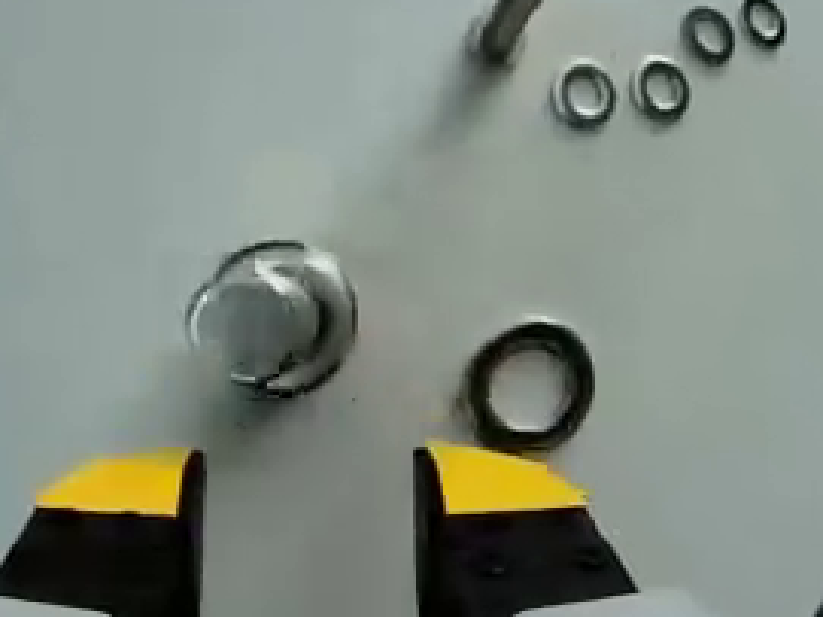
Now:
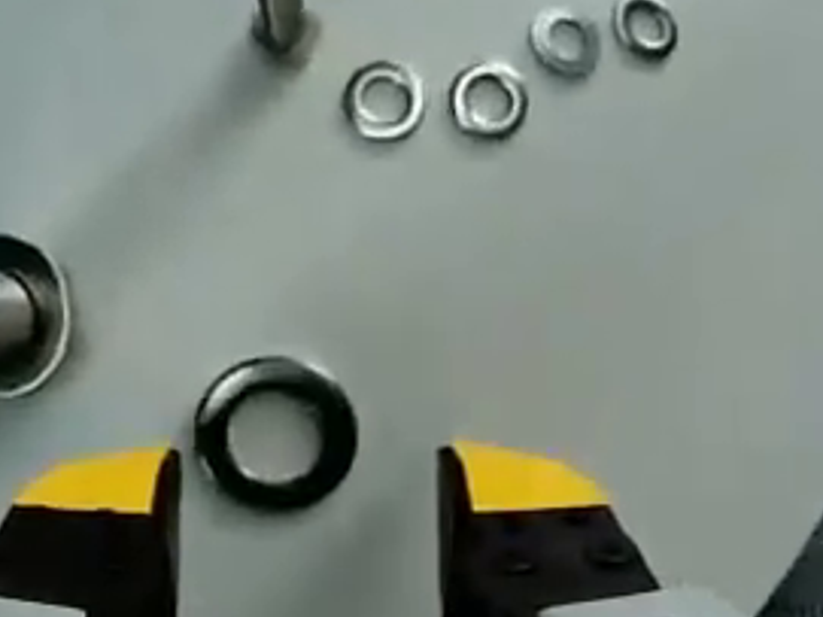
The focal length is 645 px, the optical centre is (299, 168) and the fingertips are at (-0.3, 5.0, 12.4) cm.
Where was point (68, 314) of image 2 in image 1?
[348, 304]
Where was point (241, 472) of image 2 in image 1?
[503, 424]
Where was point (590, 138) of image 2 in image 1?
[737, 115]
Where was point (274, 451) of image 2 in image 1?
[529, 405]
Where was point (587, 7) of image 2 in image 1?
[720, 4]
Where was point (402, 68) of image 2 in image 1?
[592, 64]
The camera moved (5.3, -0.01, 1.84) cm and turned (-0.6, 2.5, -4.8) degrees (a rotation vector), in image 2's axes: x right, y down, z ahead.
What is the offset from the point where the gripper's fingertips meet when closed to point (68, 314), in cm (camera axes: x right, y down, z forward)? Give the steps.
Same point in image 1: (348, 304)
Lens distortion: noticeable, but triangulation still works here
Without the rotation = (348, 304) rotated by (0.6, -2.5, 4.8) degrees = (309, 299)
Disparity in x = 309 - 68 = 241 px
Pixels from centre = 309 - 299 = 10 px
Depth = (focal length · move right - pixels from centre · move ahead) / disparity = (645 · 5.3 - 10 · 1.84) / 241 = (3418.5 - 18.4) / 241 = 3400.1 / 241 = 14.1 cm
Right of the camera ≈ -5.4 cm
Down from the camera ≈ 3.4 cm
From the fingertips = (right, down, depth) - fingertips = (-5.4, 3.4, 14.1) - (-0.3, 5.0, 12.4) = (-5.1, -1.6, 1.7) cm
If I closed now, would that point be between the fingertips? no
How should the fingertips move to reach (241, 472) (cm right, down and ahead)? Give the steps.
Same point in image 1: (503, 424)
Lens distortion: too large to triangulate
Depth by eye ≈ 13.2 cm
Right of the camera ≈ -1.3 cm
Down from the camera ≈ 6.8 cm
From the fingertips = (right, down, depth) - fingertips = (-1.3, 6.8, 13.2) - (-0.3, 5.0, 12.4) = (-1.0, 1.8, 0.8) cm
If I closed now, would that point be between the fingertips? maybe
